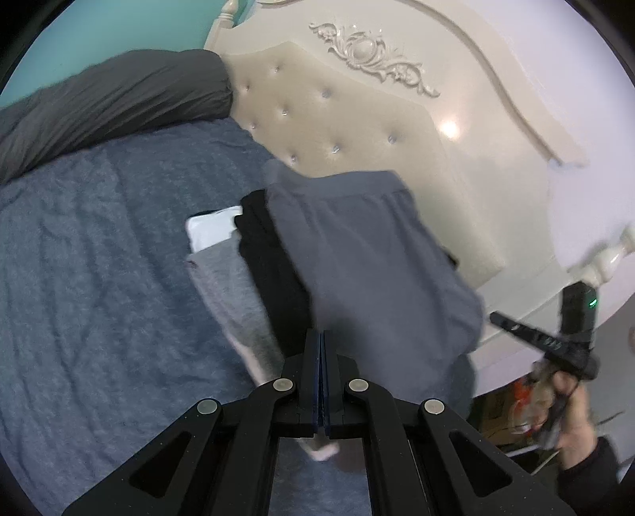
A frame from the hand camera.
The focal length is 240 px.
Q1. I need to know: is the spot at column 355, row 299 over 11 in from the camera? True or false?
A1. False.

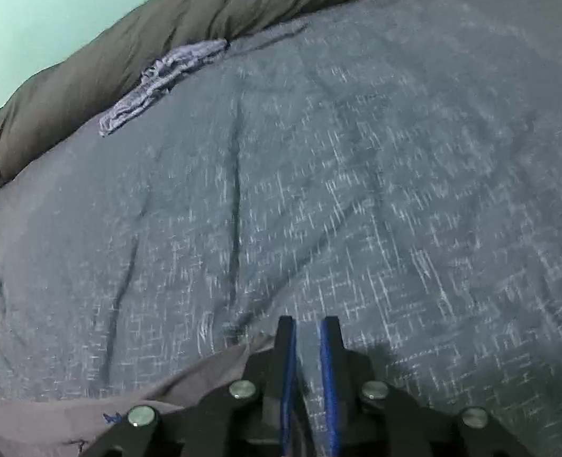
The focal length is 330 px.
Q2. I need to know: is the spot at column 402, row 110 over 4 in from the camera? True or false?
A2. True.

